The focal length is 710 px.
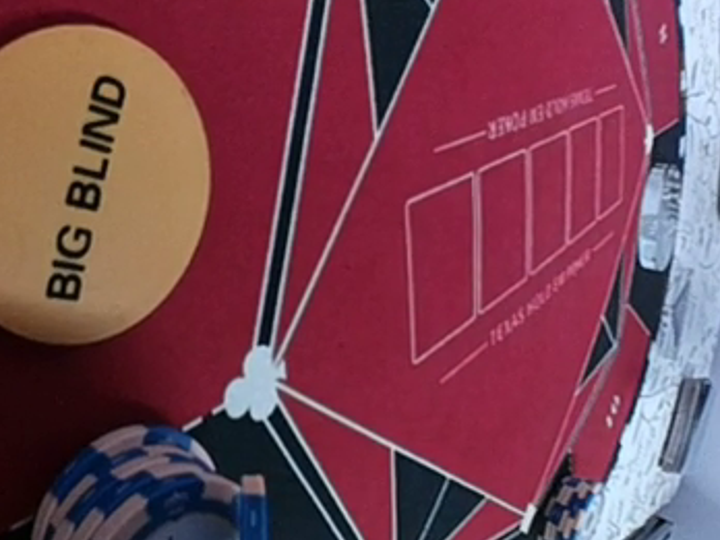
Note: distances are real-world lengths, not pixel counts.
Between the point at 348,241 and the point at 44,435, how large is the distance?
8.0 cm

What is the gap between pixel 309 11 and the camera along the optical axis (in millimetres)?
136

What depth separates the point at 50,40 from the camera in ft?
0.295

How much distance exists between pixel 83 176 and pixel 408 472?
137 millimetres

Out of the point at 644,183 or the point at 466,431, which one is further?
the point at 644,183

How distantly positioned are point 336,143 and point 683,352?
20.45 inches

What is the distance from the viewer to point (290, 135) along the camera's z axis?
0.138 m

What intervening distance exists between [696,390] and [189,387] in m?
0.568

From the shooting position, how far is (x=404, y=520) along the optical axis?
0.204 metres

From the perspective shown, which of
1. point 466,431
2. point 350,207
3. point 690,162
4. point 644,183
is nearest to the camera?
point 350,207

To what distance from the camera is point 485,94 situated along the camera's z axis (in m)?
0.199

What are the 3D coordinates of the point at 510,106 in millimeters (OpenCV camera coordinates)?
(47, -50, 213)

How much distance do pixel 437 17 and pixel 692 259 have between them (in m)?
0.433

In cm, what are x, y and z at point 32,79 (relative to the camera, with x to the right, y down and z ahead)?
(-4.5, -2.7, 8.8)

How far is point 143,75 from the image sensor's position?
0.103 metres

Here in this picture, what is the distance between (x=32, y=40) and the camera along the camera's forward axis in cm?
8.7

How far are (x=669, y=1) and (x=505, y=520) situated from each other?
29.9 cm

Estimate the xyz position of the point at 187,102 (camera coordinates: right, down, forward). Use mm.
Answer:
(-28, -28, 111)

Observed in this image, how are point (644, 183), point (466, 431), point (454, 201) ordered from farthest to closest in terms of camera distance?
point (644, 183) → point (466, 431) → point (454, 201)

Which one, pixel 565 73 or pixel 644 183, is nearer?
pixel 565 73

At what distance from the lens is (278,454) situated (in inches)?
5.94

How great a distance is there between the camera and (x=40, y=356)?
0.100 metres

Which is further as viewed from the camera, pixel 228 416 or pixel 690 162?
pixel 690 162
